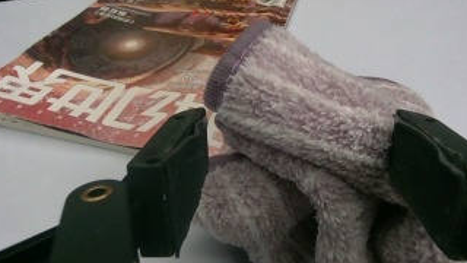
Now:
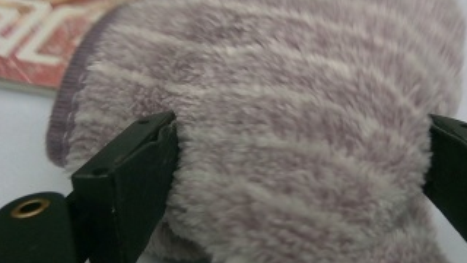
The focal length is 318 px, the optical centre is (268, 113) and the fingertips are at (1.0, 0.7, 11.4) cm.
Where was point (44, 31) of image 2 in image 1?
[121, 105]
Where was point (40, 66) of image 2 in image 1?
[118, 130]
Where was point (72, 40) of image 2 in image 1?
[140, 111]
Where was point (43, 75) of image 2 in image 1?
[120, 137]
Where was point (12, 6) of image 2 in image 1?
[99, 86]
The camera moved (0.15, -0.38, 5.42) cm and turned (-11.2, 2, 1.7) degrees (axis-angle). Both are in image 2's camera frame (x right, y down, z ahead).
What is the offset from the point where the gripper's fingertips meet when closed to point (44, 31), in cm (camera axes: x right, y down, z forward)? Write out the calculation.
In image 1: (121, 105)
Lens distortion: small
With the camera's turn undone = (121, 105) rotated by (11.2, -2, -1.7) degrees = (103, 46)
Parallax in x = 103 - 44 = 59 px
Pixels from centre = 103 - 268 = -165 px
Depth = (focal length · move right - pixels from centre · move ahead) / parallax = (318 · 0.15 - (-165) · 5.42) / 59 = (47.7 - (-894.3)) / 59 = 942 / 59 = 16.0 cm
Right of the camera = (x - centre x) · depth / focal length = (44 - 268) · 16.0 / 318 = -11.3 cm
Down from the camera = (y - centre y) · depth / focal length = (31 - 113) · 16.0 / 318 = -4.1 cm
From the fingertips = (right, down, depth) - fingertips = (-11.3, -4.1, 16.0) - (1.0, 0.7, 11.4) = (-12.3, -4.8, 4.6) cm
Is that point where the fingertips would close? no
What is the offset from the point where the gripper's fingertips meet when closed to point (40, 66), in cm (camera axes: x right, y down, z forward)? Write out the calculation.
In image 1: (118, 130)
Lens distortion: small
With the camera's turn undone = (118, 130) rotated by (11.2, -2, -1.7) degrees = (103, 72)
Parallax in x = 103 - 40 = 63 px
Pixels from centre = 103 - 268 = -165 px
Depth = (focal length · move right - pixels from centre · move ahead) / parallax = (318 · 0.15 - (-165) · 5.42) / 63 = (47.7 - (-894.3)) / 63 = 942 / 63 = 15.0 cm
Right of the camera = (x - centre x) · depth / focal length = (40 - 268) · 15.0 / 318 = -10.8 cm
Down from the camera = (y - centre y) · depth / focal length = (66 - 113) · 15.0 / 318 = -2.2 cm
From the fingertips = (right, down, depth) - fingertips = (-10.8, -2.2, 15.0) - (1.0, 0.7, 11.4) = (-11.8, -2.9, 3.6) cm
Is that point where the fingertips would close? no
